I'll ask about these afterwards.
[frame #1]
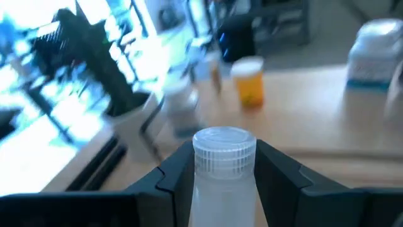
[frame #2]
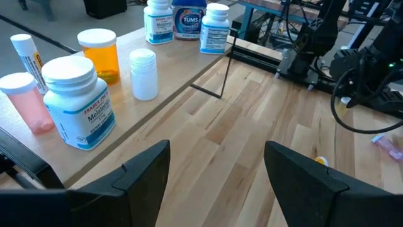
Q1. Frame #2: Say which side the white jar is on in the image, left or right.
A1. left

